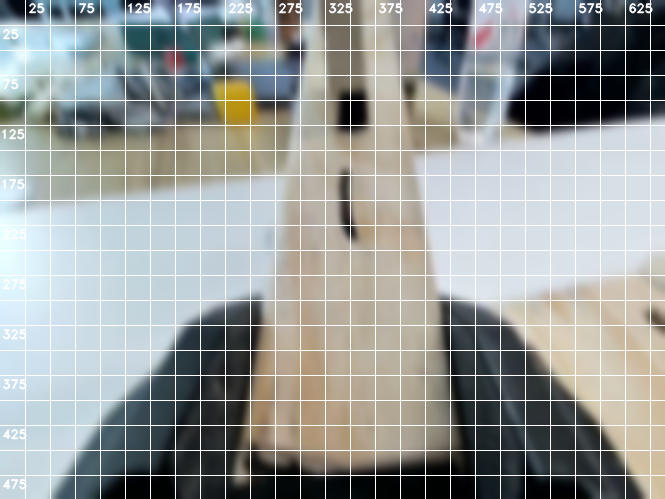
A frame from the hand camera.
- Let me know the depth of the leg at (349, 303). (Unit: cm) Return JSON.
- {"value_cm": 9.0}
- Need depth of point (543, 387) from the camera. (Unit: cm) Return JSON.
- {"value_cm": 5.9}
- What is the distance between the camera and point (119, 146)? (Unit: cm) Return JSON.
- {"value_cm": 47.8}
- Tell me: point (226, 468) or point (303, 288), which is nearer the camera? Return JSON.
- {"value": "point (226, 468)"}
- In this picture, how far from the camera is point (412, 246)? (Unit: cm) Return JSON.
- {"value_cm": 9.8}
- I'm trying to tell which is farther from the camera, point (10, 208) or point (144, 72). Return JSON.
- {"value": "point (144, 72)"}
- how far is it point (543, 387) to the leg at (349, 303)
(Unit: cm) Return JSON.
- {"value_cm": 4.4}
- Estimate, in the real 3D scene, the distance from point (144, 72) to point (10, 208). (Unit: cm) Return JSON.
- {"value_cm": 30.1}
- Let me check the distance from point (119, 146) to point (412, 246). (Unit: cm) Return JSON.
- {"value_cm": 48.8}
